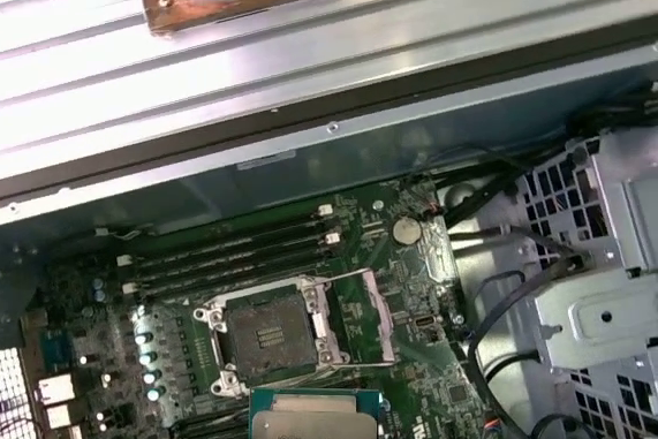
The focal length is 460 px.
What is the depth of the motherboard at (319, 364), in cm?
33.7
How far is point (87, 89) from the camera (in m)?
0.368
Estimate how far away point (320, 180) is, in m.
0.300
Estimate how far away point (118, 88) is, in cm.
36.8
